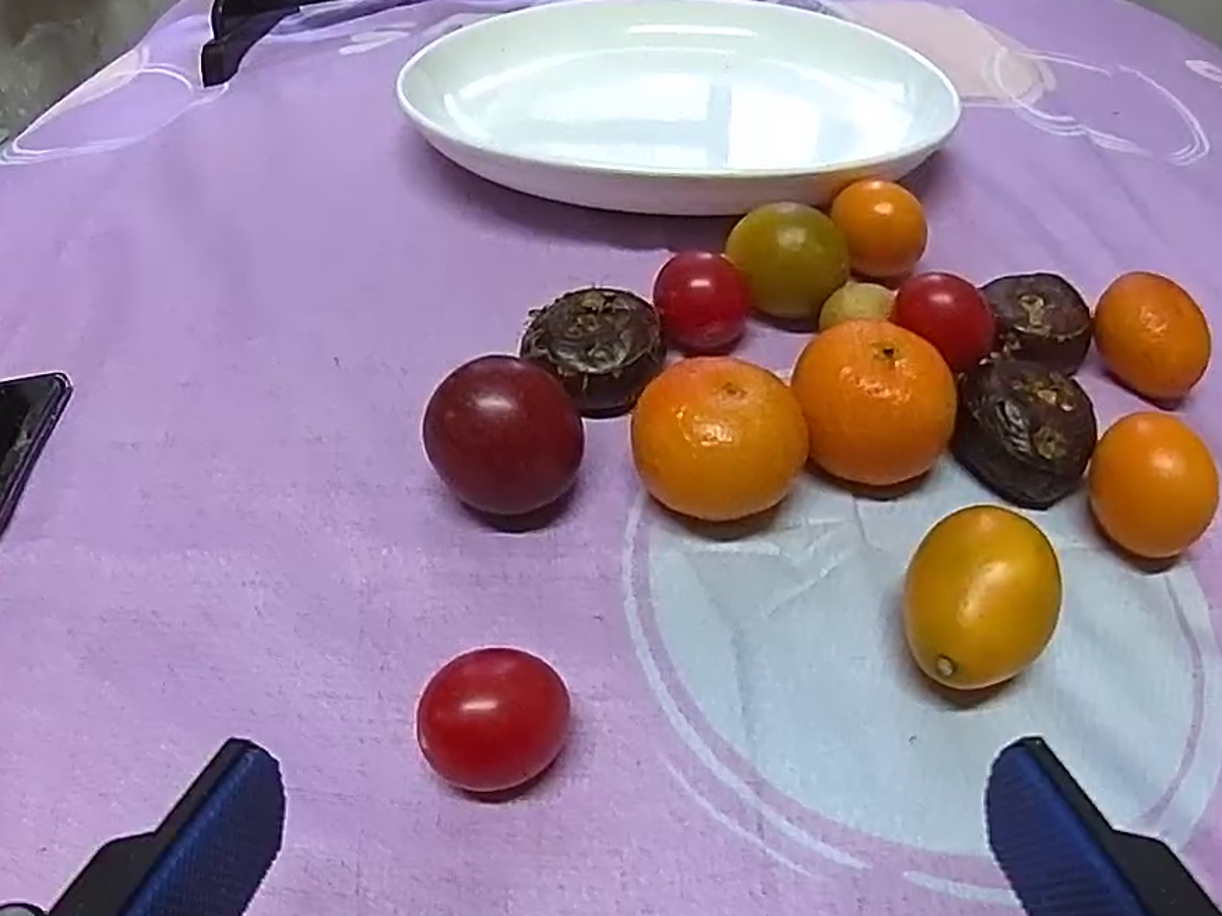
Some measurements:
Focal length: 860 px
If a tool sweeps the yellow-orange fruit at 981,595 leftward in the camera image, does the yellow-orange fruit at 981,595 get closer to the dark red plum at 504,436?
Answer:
yes
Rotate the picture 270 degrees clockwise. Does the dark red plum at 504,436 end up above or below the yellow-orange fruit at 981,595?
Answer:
below
